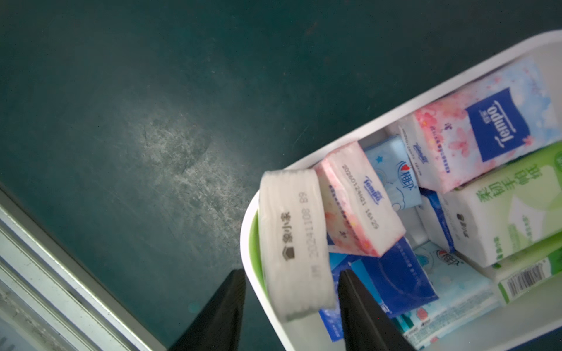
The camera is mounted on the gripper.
Need depth of the green packet near x=291, y=239 from the camera. 3.4 in
Measure how far the storage box near x=246, y=239 and the green packet near x=291, y=239 are from each other. 1.4 in
Find the real distance, not the image one, between pixel x=353, y=80 and pixel x=76, y=204. 11.3 in
How far away does pixel x=353, y=80 sit from the point where this was shot? 7.0 in
